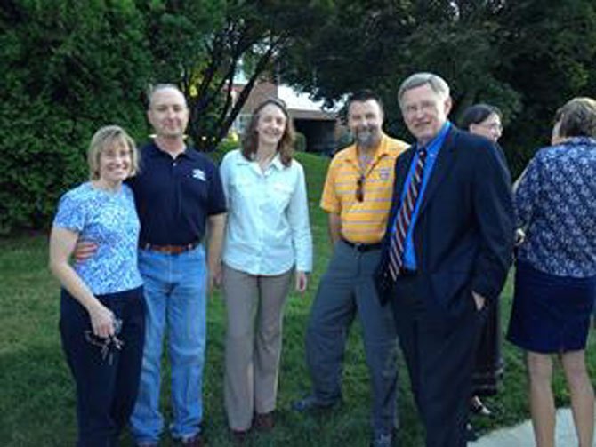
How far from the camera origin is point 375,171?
164 inches

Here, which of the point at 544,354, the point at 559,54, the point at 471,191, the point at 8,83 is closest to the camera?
the point at 471,191

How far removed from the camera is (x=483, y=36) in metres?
14.7

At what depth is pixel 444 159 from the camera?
3.29m

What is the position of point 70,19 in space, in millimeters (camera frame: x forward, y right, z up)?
(8109, -2648, 2384)

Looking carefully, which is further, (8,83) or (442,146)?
(8,83)

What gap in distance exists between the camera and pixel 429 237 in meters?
3.32

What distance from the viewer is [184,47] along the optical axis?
361 inches

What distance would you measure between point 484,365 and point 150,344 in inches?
82.4

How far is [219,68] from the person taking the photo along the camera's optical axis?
69.1ft

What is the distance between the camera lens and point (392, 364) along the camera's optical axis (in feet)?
13.8

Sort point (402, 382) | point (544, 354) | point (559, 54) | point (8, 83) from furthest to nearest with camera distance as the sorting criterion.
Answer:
point (559, 54) → point (8, 83) → point (402, 382) → point (544, 354)

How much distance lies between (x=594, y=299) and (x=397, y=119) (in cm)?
1314

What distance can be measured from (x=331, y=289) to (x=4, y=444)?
2.16m

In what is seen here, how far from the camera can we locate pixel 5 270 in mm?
7625

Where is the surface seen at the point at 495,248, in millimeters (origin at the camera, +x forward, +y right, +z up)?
(3152, 897, -113)

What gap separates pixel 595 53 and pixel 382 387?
1631cm

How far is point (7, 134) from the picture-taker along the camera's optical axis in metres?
8.26

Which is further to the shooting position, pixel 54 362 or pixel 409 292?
pixel 54 362

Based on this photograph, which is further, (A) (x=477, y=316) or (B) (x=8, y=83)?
(B) (x=8, y=83)

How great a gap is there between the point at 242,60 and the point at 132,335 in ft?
68.1

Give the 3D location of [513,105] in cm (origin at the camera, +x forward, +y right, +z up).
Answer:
(1578, 489, 268)

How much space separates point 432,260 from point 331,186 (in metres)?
1.29
